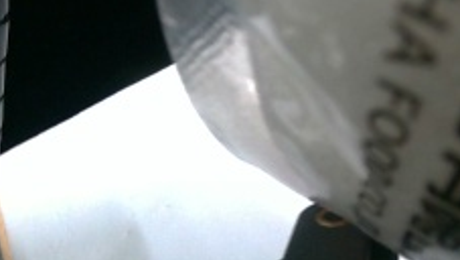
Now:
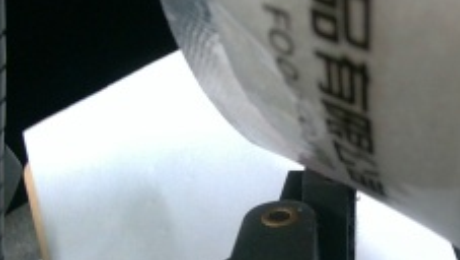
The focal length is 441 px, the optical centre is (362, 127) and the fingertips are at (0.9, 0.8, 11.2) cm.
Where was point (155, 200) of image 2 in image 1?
[131, 230]
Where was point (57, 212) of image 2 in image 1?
[28, 244]
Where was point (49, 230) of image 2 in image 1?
out of view
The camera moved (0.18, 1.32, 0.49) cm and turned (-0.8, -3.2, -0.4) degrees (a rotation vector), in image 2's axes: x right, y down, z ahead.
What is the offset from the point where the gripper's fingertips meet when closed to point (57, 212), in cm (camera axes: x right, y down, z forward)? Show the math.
Match in image 1: (28, 244)
Lens distortion: small
With the camera's turn undone = (28, 244) rotated by (0.8, 3.2, 0.4) degrees = (66, 231)
Parallax in y = 231 - 212 = 19 px
Pixels from centre = 231 - 127 = 104 px
Depth = (focal length * move down - pixels from centre * move ahead) / parallax = (441 * 1.32 - 104 * 0.49) / 19 = (582.12 - 50.96) / 19 = 531.16 / 19 = 28.0 cm
Right of the camera ≈ -19.6 cm
Down from the camera ≈ 5.4 cm
From the fingertips = (right, down, depth) - fingertips = (-19.6, 5.4, 28.0) - (0.9, 0.8, 11.2) = (-20.5, 4.6, 16.8) cm
Would closing now pinch that exact spot? no
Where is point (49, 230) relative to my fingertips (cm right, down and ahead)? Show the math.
Match in image 1: out of view, so can't triangulate
Estimated depth ≈ 26.3 cm
Right of the camera ≈ -18.9 cm
Down from the camera ≈ 6.2 cm
From the fingertips = (right, down, depth) - fingertips = (-18.9, 6.2, 26.3) - (0.9, 0.8, 11.2) = (-19.8, 5.4, 15.1) cm
Would closing now pinch that exact spot? no
